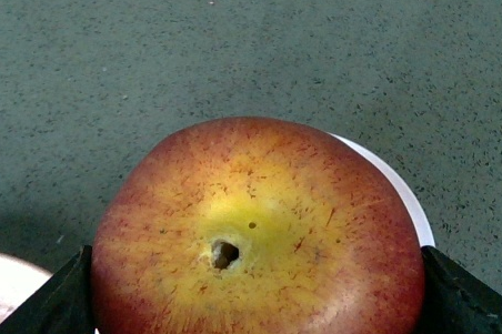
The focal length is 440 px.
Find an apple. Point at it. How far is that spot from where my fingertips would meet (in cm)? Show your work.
Where the fingertips would meet: at (250, 264), depth: about 10.2 cm
Apple: at (258, 272), depth: about 8.0 cm
Ahead = object depth - fingertip depth = 8.0 - 10.2 = -2.2 cm
Right of the fingertips: about 0.0 cm
Down from the fingertips: about -0.3 cm
Distance = sqrt(ahead^2 + right^2 + down^2) = sqrt((-2.2)^2 + 0.0^2 + (-0.3)^2) = 2.2 cm
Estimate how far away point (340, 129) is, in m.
0.287
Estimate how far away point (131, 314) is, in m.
0.083
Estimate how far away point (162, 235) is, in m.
0.086
